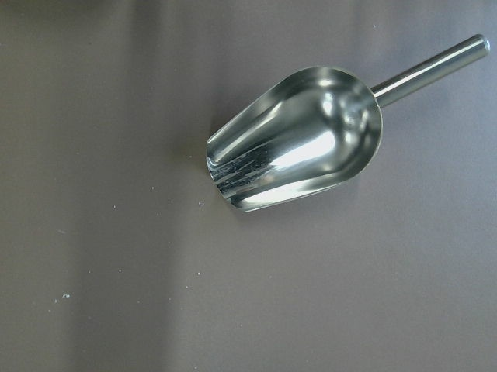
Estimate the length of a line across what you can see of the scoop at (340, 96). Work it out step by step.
Real span ≈ 8.0 cm
Endpoints: (321, 67), (376, 150)
Span in the image = sqrt((376 - 321)^2 + (150 - 67)^2) = 100 px
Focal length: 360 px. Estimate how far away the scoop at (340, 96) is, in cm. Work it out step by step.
Depth = focal length * real span / span in the image = 360 * 8.0 / 100 = 28.8 cm
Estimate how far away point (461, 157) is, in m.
0.330
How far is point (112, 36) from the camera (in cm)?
31.5
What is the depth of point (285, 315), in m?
0.327
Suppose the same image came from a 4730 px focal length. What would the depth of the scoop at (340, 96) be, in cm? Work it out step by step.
Depth = focal length * real span / span in the image = 4730 * 8.0 / 100 = 378.4 cm
